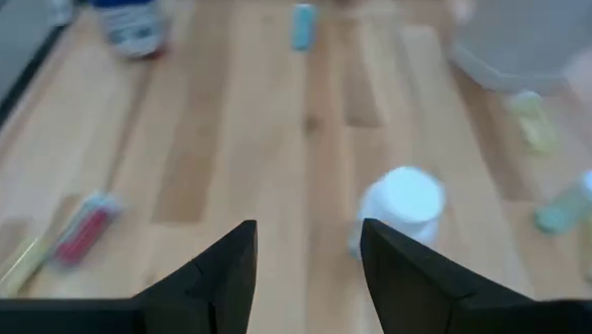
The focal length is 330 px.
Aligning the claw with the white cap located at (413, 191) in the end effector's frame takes 2.8 inches to the right and 0.9 inches down.
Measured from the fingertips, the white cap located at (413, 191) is 4.7 inches away.
